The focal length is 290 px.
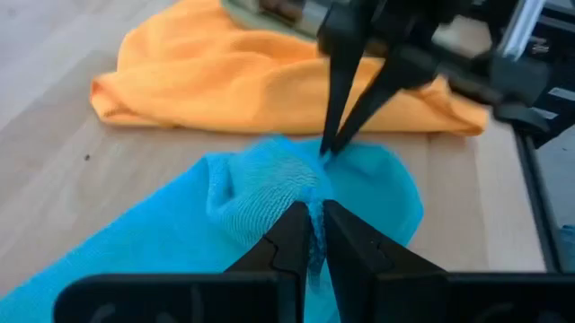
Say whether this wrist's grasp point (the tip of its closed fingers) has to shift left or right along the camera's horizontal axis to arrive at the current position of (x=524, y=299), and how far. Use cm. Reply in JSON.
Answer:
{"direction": "right", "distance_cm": 1.9}

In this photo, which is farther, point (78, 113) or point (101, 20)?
point (101, 20)

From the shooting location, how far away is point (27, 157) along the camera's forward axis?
20.6 centimetres

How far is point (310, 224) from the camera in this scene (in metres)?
0.095

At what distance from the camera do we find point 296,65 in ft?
0.866

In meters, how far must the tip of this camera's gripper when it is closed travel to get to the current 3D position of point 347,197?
0.104

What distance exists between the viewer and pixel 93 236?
172mm

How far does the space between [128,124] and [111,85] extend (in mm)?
33

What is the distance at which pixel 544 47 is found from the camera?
43.1cm

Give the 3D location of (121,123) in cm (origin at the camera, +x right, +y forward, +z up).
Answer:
(-13.0, 22.4, 3.2)

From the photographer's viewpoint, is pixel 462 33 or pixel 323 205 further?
pixel 462 33

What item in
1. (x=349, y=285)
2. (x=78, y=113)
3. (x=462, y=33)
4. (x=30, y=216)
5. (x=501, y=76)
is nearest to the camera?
(x=349, y=285)

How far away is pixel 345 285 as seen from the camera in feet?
0.261

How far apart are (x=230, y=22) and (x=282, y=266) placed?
1.049 feet

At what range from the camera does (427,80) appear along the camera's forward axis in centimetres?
16.6

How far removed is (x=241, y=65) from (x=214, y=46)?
0.037 m

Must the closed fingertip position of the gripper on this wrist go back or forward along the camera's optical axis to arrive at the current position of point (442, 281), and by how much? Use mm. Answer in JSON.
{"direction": "back", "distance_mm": 72}

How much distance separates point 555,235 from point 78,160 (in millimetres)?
375

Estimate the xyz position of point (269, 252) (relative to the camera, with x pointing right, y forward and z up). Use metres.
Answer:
(-0.005, 0.066, -0.020)

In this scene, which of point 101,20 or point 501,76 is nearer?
point 501,76

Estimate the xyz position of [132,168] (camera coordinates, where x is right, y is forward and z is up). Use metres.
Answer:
(-0.116, 0.213, -0.003)

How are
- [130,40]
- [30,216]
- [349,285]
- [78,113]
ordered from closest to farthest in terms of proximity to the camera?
[349,285] < [30,216] < [78,113] < [130,40]

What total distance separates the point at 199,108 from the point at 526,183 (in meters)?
0.297

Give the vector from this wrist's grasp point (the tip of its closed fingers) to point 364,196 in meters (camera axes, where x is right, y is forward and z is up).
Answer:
(0.044, 0.100, -0.005)

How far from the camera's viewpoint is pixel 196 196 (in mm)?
195

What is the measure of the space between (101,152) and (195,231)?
0.339 ft

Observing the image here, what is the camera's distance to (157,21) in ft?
0.976
